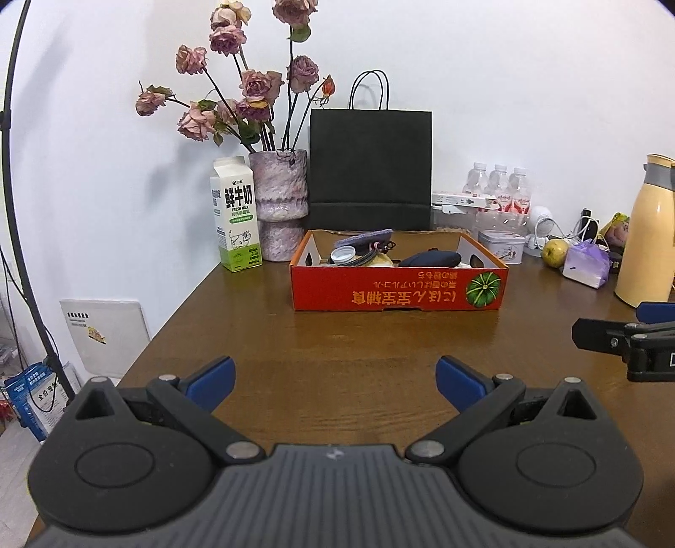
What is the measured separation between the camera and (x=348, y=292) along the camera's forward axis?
1.471 feet

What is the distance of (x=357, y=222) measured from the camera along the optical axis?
64.8 centimetres

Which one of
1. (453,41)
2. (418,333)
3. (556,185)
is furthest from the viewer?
(556,185)

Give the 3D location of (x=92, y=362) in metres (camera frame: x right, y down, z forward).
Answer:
(-0.961, 0.324, 0.938)

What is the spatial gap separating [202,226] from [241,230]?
0.224 m

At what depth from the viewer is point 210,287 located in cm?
55.6

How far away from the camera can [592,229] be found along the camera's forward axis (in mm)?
677

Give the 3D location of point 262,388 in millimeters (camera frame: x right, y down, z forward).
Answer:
(-77, 113, 311)

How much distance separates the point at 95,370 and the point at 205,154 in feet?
3.168

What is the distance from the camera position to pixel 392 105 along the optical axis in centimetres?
65.7

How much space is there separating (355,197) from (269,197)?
176 mm

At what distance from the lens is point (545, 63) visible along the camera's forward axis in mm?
574

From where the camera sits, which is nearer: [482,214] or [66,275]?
[482,214]

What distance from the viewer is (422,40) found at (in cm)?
58.5

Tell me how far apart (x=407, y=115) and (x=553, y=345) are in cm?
49.9

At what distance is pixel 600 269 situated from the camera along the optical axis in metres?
0.498

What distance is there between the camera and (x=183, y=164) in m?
0.702

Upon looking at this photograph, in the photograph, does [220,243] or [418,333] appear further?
[220,243]

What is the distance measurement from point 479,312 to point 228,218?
486mm

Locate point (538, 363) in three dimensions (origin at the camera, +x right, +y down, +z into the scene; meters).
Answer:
(0.251, 0.102, 0.321)

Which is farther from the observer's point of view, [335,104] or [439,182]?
[439,182]

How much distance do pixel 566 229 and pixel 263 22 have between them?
102.2 cm

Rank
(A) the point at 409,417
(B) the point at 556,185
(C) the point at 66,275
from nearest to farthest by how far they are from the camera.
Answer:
1. (A) the point at 409,417
2. (B) the point at 556,185
3. (C) the point at 66,275
